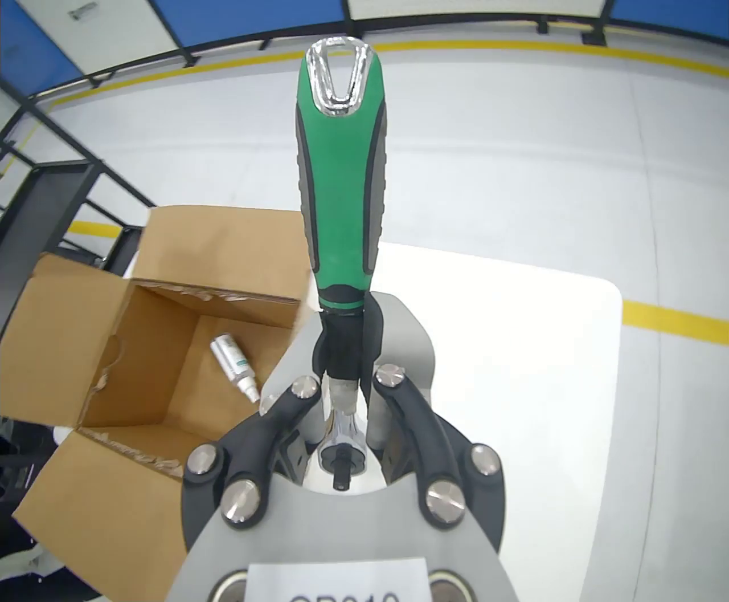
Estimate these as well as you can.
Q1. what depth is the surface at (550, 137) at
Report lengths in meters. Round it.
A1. About 1.28 meters

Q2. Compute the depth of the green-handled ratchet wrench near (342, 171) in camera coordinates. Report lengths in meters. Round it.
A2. About 0.08 meters

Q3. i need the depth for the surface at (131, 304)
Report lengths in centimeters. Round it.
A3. About 41 centimeters

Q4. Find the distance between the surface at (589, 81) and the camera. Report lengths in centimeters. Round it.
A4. About 135 centimeters

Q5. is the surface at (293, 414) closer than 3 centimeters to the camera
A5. Nope

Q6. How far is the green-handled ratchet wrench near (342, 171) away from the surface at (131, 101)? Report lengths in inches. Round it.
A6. About 131 inches

